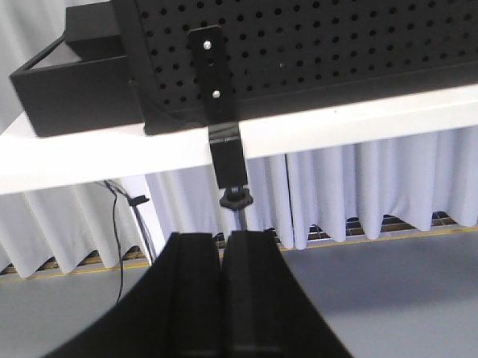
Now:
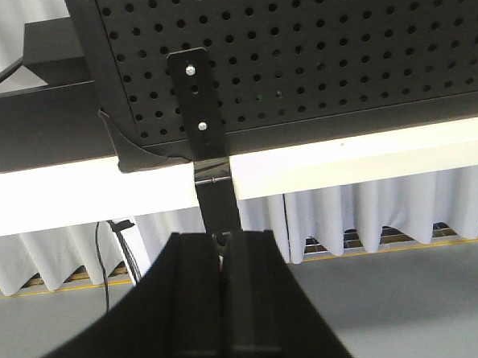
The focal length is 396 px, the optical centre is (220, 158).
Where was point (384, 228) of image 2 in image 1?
[385, 216]
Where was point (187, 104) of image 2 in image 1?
[204, 74]
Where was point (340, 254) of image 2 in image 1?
[343, 241]
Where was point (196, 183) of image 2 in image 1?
[211, 142]
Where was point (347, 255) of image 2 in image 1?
[349, 242]
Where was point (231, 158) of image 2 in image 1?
[240, 122]
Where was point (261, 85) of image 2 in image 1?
[266, 58]
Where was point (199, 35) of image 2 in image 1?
[215, 15]
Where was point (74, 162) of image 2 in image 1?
[105, 129]
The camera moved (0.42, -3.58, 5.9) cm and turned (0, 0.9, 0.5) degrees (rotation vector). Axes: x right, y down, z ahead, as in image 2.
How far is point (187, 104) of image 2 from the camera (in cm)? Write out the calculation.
In image 1: (204, 74)
Lens distortion: small
With the camera's turn undone = (204, 74) rotated by (0, -0.9, -0.5) degrees = (197, 74)
Shift in y = 74 − 104 = -30 px
Pixels from centre = 74 − 158 = -84 px
Depth = (focal length × move down − pixels from centre × move ahead) / shift = (396 × (-3.58) − (-84) × 5.9) / (-30) = (-1417.68 − (-495.6)) / (-30) = -922.08 / (-30) = 30.7 cm
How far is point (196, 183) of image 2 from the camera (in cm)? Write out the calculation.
In image 1: (211, 142)
Lens distortion: small
With the camera's turn undone = (211, 142) rotated by (0, -0.9, -0.5) degrees = (205, 142)
Shift in y = 142 − 183 = -41 px
Pixels from centre = 142 − 158 = -16 px
Depth = (focal length × move down − pixels from centre × move ahead) / shift = (396 × (-3.58) − (-16) × 5.9) / (-41) = (-1417.68 − (-94.4)) / (-41) = -1323.28 / (-41) = 32.3 cm
